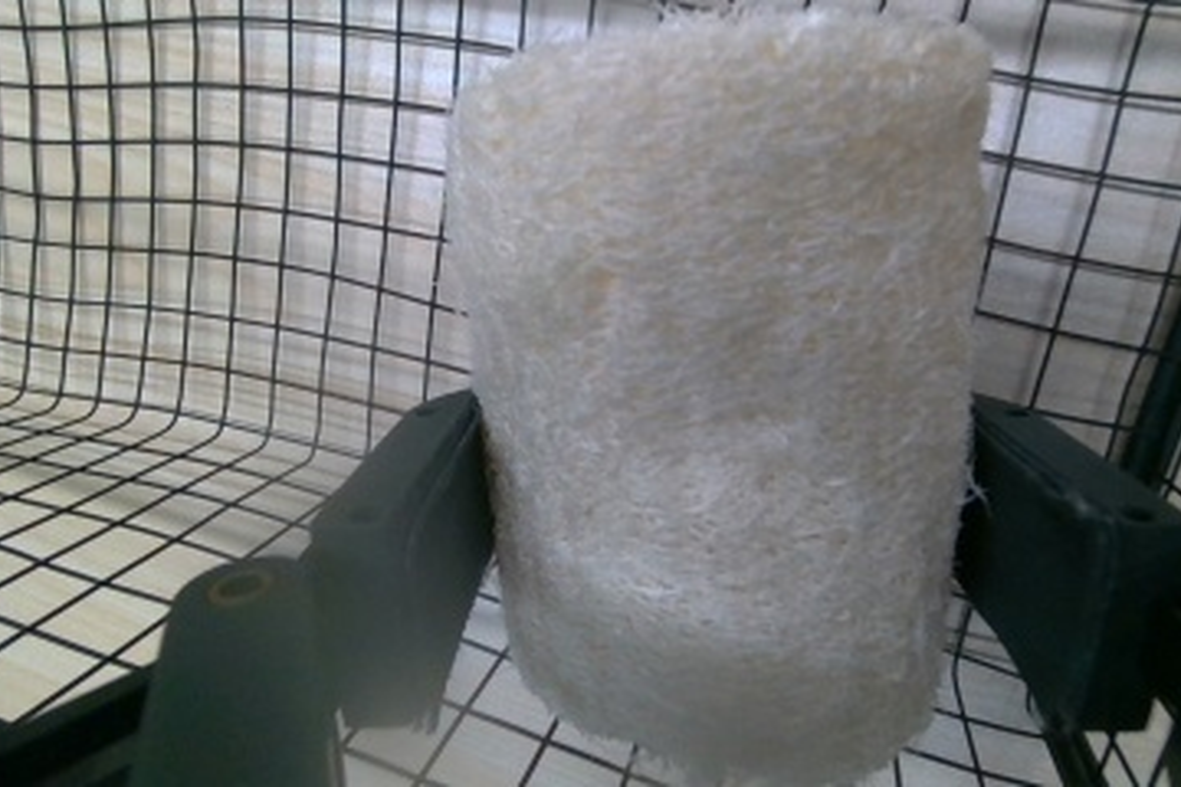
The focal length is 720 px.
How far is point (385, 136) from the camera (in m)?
0.147
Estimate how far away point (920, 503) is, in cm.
6.7
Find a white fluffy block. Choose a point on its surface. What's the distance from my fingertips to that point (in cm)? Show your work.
Where the fingertips would meet: at (704, 434), depth ≈ 11.2 cm
White fluffy block: at (713, 195), depth ≈ 5.4 cm
Ahead = object depth - fingertip depth = 5.4 - 11.2 = -5.8 cm
Right of the fingertips ≈ -0.4 cm
Down from the fingertips ≈ -2.1 cm
Total distance = √(ahead² + right² + down²) = √((-5.8)² + (-0.4)² + (-2.1)²) = 6.2 cm
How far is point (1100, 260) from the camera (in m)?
0.116
